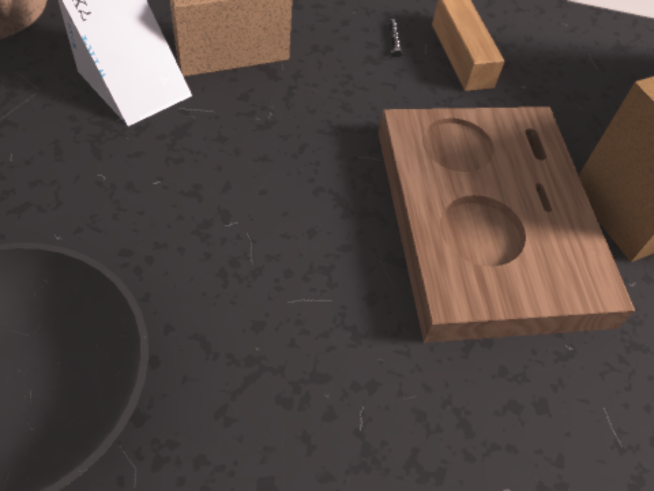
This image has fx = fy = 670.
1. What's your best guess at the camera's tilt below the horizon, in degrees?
about 55°
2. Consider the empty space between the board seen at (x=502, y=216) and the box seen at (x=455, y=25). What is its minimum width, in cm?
about 3 cm
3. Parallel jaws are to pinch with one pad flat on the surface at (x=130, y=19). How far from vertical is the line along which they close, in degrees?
about 47°
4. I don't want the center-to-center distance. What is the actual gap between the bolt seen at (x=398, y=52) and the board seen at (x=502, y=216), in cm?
about 6 cm
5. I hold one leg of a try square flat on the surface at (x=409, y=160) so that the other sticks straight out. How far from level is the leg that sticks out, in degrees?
about 90°
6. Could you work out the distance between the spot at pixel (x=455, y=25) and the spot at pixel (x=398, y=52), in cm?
about 4 cm
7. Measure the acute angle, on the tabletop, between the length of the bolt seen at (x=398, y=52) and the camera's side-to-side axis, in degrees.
about 88°
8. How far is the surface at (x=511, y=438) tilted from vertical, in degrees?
about 90°
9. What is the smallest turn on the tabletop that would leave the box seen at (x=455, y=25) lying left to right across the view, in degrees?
about 76°
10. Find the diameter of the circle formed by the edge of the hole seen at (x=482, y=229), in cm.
about 4 cm
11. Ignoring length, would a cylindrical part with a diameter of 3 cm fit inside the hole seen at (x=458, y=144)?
yes
